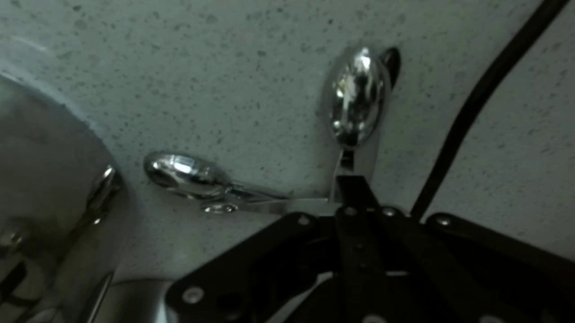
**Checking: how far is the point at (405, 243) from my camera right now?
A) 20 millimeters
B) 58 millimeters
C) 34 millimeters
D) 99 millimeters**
D

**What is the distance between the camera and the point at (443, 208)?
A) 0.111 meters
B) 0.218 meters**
B

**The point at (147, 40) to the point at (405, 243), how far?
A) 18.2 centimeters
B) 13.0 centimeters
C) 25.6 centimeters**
B

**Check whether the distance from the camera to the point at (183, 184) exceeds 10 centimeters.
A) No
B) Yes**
B

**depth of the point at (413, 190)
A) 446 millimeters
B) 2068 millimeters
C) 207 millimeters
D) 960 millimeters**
C

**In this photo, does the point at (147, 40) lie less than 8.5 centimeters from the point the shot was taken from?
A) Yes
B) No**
B

